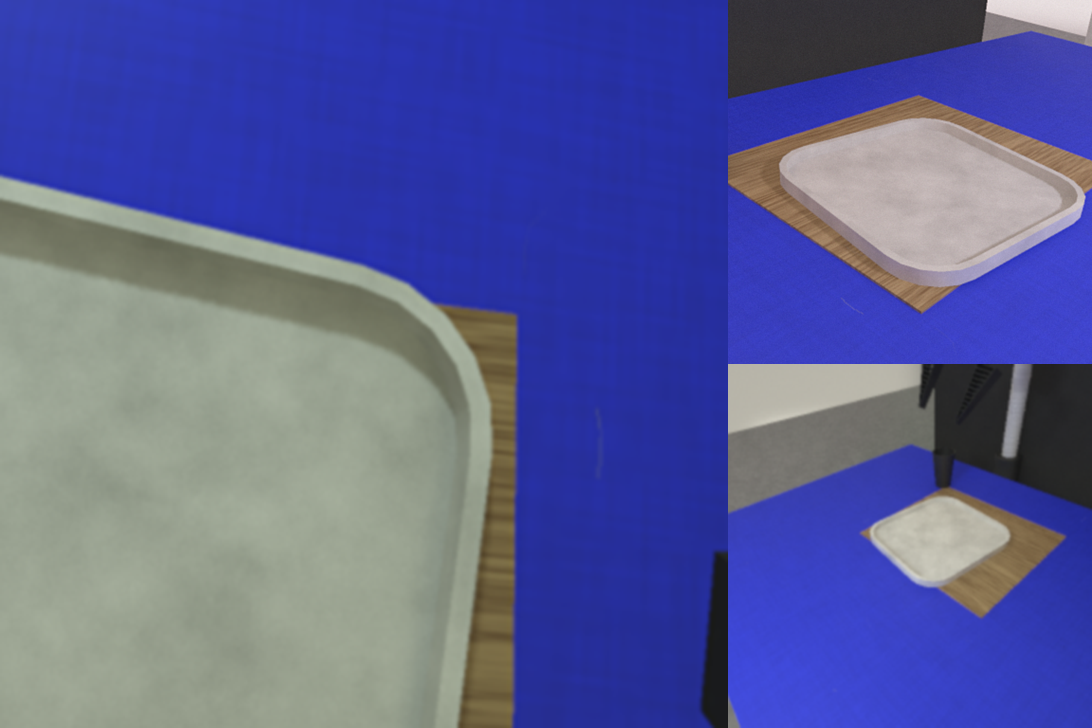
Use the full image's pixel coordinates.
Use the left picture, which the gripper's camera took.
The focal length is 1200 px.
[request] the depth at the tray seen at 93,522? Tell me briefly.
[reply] Along the camera's viewing axis, the tray seen at 93,522 is 38.6 centimeters out.
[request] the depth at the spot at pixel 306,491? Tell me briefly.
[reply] Along the camera's viewing axis, the spot at pixel 306,491 is 41.1 centimeters out.
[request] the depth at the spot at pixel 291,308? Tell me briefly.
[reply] Along the camera's viewing axis, the spot at pixel 291,308 is 42.4 centimeters out.
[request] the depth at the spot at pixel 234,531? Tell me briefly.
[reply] Along the camera's viewing axis, the spot at pixel 234,531 is 40.1 centimeters out.
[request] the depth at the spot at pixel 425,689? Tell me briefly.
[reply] Along the camera's viewing axis, the spot at pixel 425,689 is 40.9 centimeters out.
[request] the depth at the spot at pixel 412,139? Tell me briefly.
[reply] Along the camera's viewing axis, the spot at pixel 412,139 is 46.0 centimeters out.
